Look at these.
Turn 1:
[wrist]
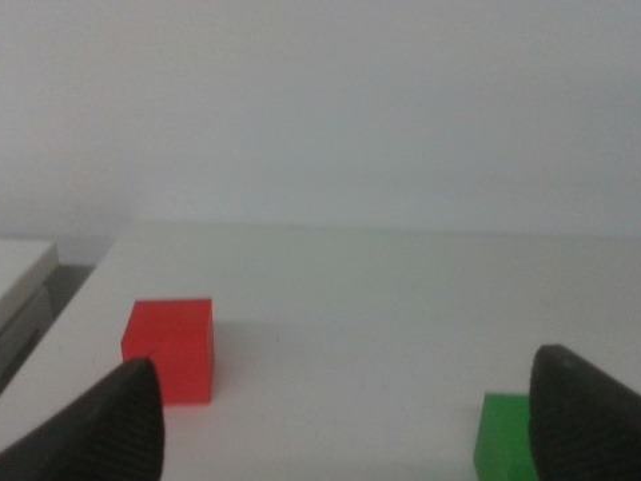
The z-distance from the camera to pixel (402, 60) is 580 mm.
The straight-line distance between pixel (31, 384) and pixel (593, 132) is 548 mm.
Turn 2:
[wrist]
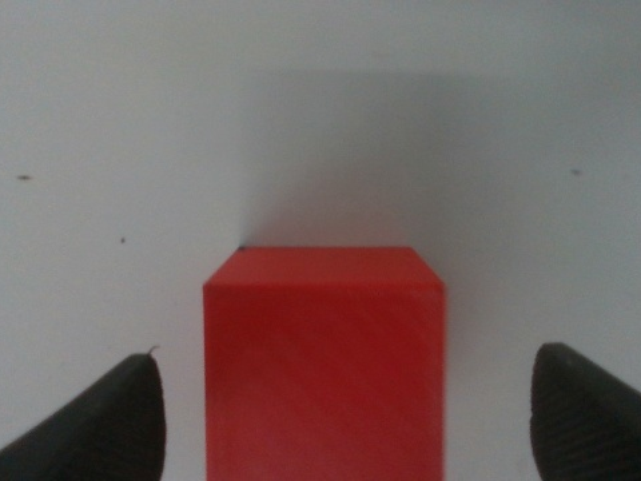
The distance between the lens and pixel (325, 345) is 125 mm.
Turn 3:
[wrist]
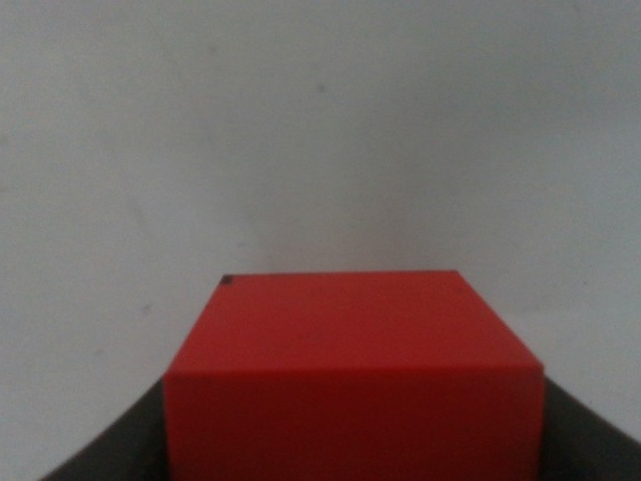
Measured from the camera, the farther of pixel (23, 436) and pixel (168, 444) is pixel (23, 436).
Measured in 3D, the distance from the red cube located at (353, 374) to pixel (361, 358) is 4 mm.
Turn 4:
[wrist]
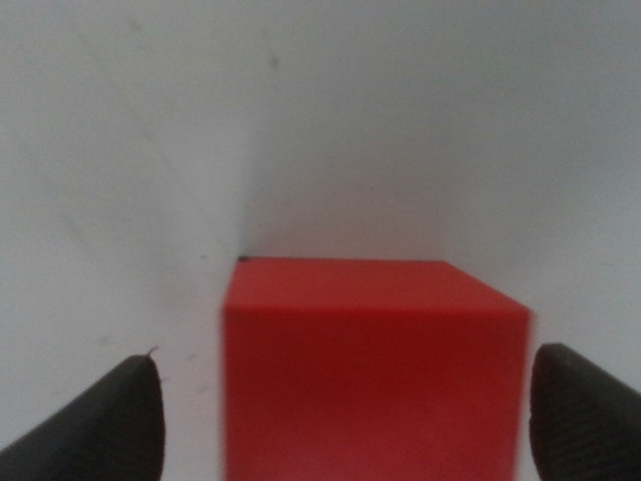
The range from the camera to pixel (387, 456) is 113 mm.
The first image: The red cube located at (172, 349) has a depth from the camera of 373 mm.
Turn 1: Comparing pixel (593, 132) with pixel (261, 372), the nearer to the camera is pixel (261, 372).
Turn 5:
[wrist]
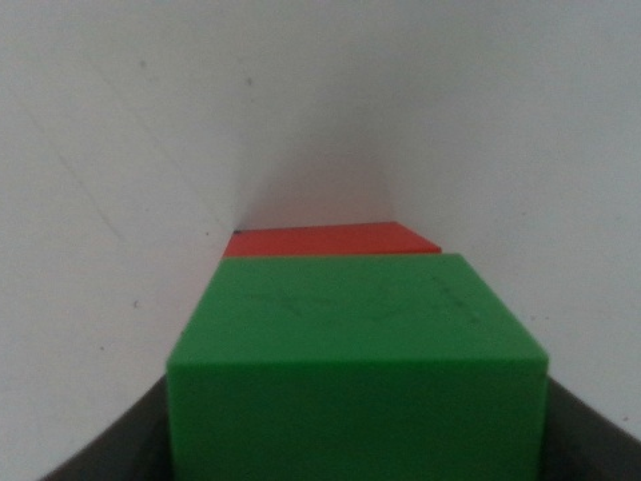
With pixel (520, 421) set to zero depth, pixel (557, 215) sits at 96 mm.
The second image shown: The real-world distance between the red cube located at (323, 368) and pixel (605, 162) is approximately 100 mm.
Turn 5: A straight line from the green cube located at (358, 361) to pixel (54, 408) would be 137 mm long.
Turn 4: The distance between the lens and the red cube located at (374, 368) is 109 mm.
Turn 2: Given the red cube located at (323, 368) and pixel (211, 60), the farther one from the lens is pixel (211, 60).
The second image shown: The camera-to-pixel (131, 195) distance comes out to 172 mm.
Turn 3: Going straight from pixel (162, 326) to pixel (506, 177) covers 101 mm.
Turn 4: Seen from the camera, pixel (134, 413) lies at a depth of 103 mm.
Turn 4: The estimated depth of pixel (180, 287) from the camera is 146 mm.
